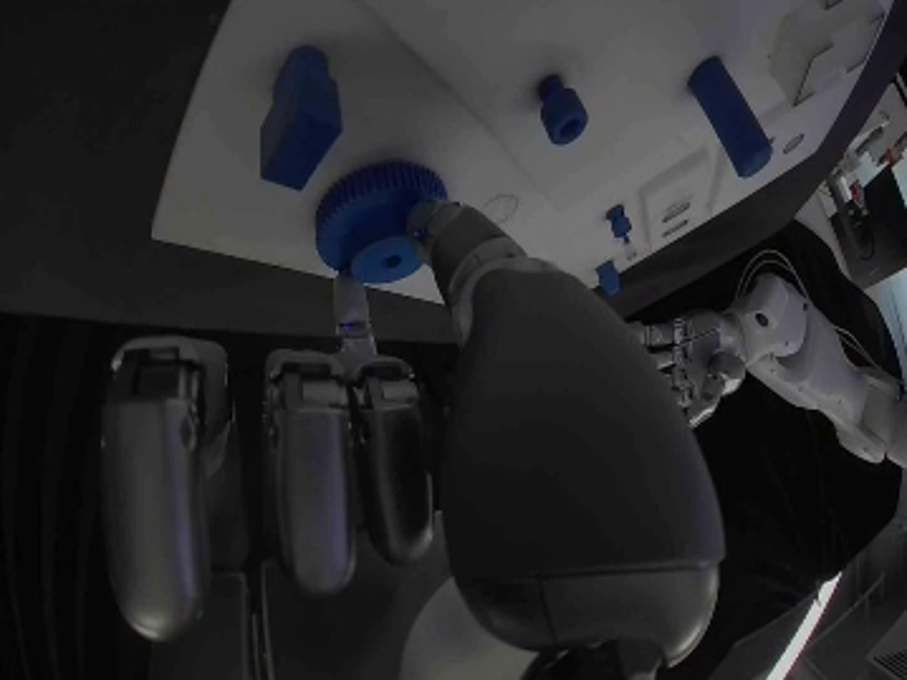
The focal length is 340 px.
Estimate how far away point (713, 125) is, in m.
0.094
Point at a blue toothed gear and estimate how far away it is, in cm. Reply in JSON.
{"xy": [365, 216], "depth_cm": 13.0}
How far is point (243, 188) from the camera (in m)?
0.111
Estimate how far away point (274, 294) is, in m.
0.189
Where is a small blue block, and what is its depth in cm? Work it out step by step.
Location: (301, 127)
Edges: (283, 185), (323, 57)
Span in the image = √((323 - 283)² + (185 - 57)²) = 134 px
Real span ≈ 2.9 cm
Distance = focal length · real span / span in the image = 340 · 2.9 / 134 = 7.4 cm
